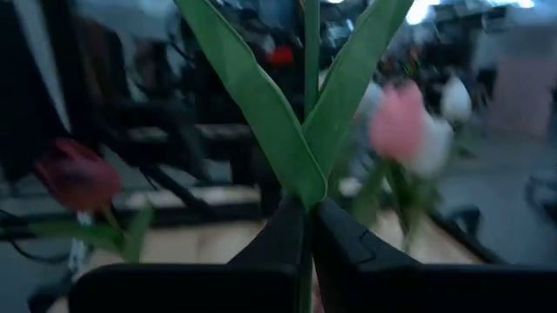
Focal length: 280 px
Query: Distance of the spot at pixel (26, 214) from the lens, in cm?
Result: About 61 cm.
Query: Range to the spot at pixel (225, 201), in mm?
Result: About 680 mm.
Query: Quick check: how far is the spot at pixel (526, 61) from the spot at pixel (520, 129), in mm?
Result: About 944 mm.
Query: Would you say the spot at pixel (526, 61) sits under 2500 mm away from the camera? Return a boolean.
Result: False
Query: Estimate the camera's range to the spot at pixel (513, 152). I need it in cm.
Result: About 365 cm.
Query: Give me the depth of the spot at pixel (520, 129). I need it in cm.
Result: About 402 cm.
